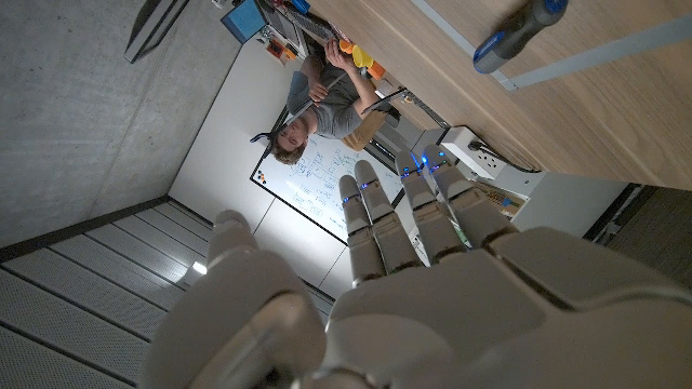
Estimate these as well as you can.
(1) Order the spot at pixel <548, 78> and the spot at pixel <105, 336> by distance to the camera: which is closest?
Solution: From the camera's viewpoint, the closer of the spot at pixel <548, 78> and the spot at pixel <105, 336> is the spot at pixel <548, 78>.
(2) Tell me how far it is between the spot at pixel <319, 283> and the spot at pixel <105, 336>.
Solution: From the spot at pixel <319, 283> to the spot at pixel <105, 336> it is 1.91 metres.
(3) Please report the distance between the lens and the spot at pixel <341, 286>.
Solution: Along the camera's viewing axis, the spot at pixel <341, 286> is 3.01 metres out.
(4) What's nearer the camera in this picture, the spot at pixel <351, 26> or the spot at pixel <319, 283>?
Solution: Between the spot at pixel <351, 26> and the spot at pixel <319, 283>, the one that comes first in depth is the spot at pixel <351, 26>.
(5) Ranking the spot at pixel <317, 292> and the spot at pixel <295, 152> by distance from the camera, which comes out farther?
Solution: Depth comparison of the spot at pixel <317, 292> and the spot at pixel <295, 152>: the farther is the spot at pixel <317, 292>.
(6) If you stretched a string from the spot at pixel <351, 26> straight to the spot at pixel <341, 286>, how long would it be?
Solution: Measured in 3D, the distance from the spot at pixel <351, 26> to the spot at pixel <341, 286> is 2.85 metres.
